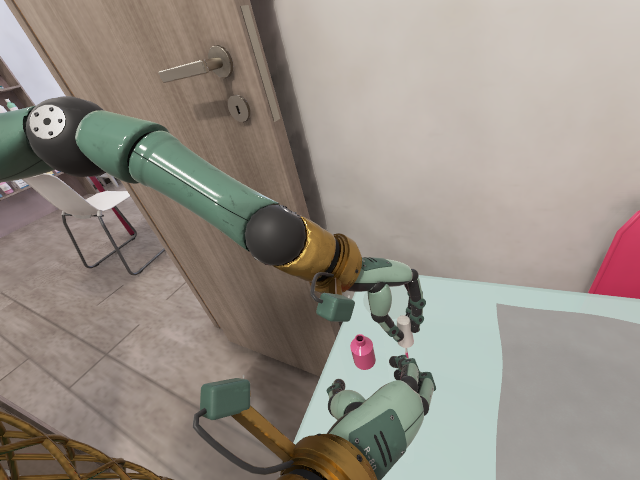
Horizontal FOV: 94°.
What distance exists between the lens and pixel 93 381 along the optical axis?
1416 millimetres

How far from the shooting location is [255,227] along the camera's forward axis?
10.20 inches

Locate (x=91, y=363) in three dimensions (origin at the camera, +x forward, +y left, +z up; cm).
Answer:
(151.2, 115.3, -62.3)

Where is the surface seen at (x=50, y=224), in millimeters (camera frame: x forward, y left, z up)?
(3333, 2999, 173)

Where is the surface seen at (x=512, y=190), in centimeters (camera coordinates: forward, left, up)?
(56.7, -36.4, 9.4)

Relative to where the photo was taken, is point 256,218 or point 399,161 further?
point 399,161

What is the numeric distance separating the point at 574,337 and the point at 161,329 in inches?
67.99

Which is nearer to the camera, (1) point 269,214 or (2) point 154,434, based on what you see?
(1) point 269,214

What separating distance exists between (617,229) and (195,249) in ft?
3.51

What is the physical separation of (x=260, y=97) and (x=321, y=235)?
38.3 centimetres

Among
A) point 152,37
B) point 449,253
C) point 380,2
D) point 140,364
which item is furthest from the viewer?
point 140,364

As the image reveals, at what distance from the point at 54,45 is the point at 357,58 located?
2.433ft

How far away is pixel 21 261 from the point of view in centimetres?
269.8

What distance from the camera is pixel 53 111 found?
25.5 cm

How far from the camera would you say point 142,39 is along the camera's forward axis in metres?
0.59

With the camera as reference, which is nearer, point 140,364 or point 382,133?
point 382,133

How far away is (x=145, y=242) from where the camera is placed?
2473 millimetres

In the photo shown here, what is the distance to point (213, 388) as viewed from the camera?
0.561ft

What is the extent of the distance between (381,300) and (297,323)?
731 mm

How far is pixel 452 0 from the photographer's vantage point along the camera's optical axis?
447mm

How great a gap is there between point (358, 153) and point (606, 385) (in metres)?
0.54

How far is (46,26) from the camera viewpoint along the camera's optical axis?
695 mm

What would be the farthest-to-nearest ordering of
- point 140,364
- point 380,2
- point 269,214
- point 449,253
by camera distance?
point 140,364
point 449,253
point 380,2
point 269,214
